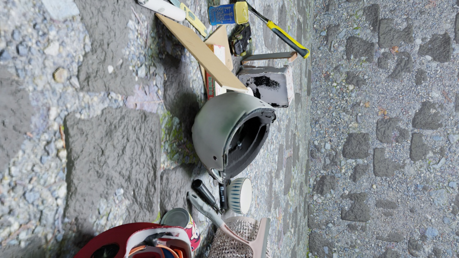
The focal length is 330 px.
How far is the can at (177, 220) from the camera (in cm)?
72.9
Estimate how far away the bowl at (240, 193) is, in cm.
105.3
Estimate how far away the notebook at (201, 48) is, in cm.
70.7
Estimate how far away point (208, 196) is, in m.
0.90
